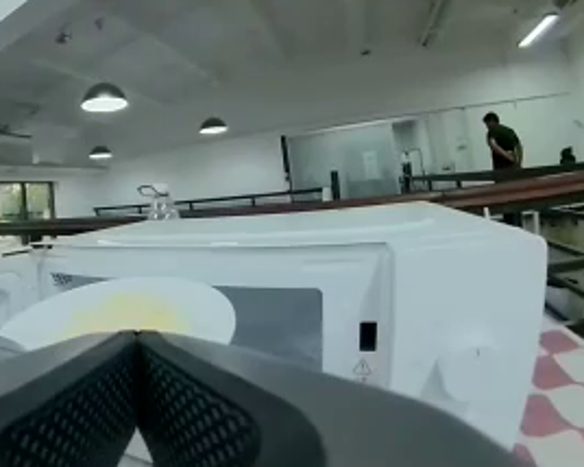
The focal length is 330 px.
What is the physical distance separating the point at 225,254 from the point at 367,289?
106mm

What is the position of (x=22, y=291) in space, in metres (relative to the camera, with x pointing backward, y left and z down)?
(-0.261, 0.264, 0.072)

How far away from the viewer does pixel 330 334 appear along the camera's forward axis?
0.260 meters

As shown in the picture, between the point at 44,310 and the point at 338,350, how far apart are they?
0.218 m

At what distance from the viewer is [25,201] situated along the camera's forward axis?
4.280 metres

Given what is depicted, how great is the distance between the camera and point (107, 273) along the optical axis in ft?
0.915

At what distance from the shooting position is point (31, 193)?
4.403 metres

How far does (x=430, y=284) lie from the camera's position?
220 mm

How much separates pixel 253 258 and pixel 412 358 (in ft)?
0.423

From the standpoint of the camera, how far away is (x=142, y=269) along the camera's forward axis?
10.71 inches

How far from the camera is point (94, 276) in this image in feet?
0.922

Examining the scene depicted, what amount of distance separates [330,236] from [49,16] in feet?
6.319

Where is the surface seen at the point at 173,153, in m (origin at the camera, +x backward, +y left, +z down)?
(-5.428, 2.017, -1.393)

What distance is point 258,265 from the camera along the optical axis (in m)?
0.258

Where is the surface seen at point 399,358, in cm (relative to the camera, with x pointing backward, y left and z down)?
(-23.0, -7.4, 8.1)

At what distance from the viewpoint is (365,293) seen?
25.1cm

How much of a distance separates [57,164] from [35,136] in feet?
2.143

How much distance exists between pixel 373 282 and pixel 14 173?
19.033 feet
